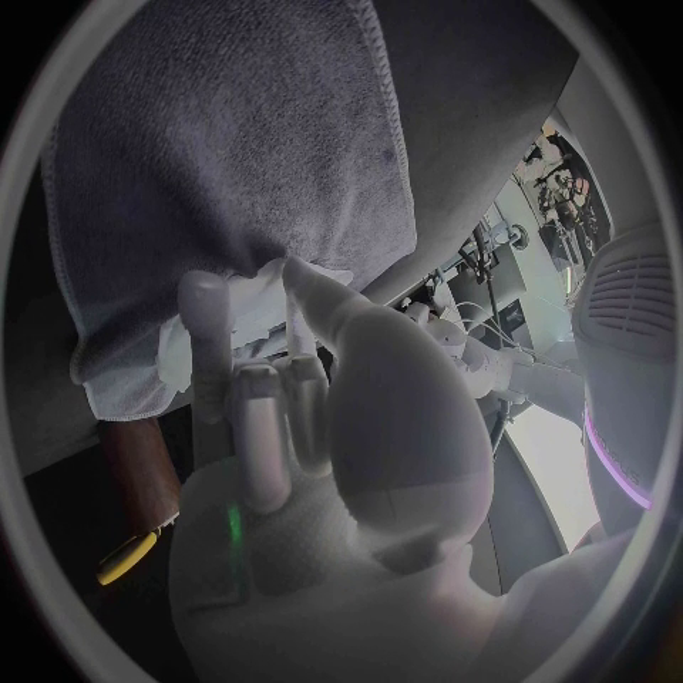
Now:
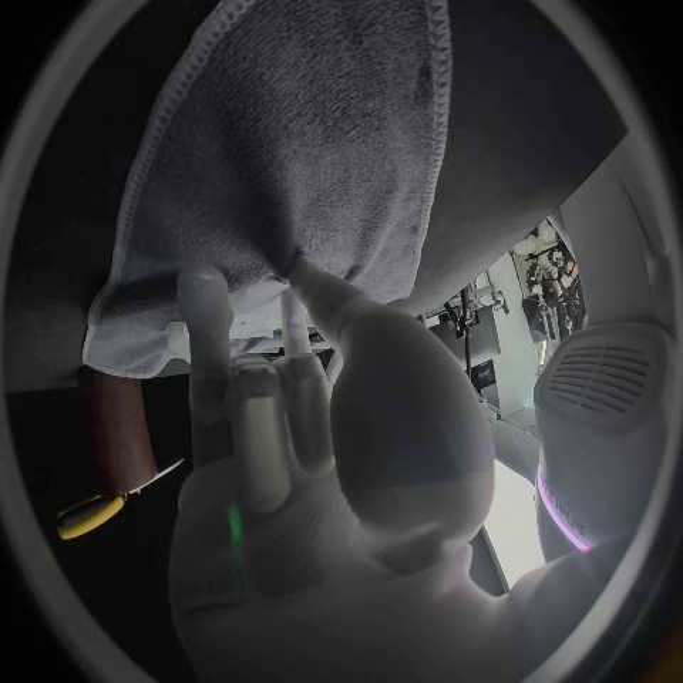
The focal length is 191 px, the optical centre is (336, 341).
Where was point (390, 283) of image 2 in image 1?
[387, 238]
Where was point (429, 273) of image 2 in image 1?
[430, 215]
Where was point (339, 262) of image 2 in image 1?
[306, 230]
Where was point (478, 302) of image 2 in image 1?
[494, 241]
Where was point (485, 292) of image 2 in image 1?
[500, 229]
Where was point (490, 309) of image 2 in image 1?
[507, 246]
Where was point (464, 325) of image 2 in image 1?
[484, 268]
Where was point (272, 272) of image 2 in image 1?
[232, 269]
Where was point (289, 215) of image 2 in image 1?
[211, 192]
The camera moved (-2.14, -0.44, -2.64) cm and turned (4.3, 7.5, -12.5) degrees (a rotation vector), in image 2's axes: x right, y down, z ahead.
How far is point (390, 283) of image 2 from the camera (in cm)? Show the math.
Same point in image 1: (387, 238)
Lens distortion: too large to triangulate
Depth ≈ 22.1 cm
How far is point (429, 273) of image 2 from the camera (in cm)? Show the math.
Same point in image 1: (430, 215)
Lens distortion: too large to triangulate
Depth ≈ 24.0 cm
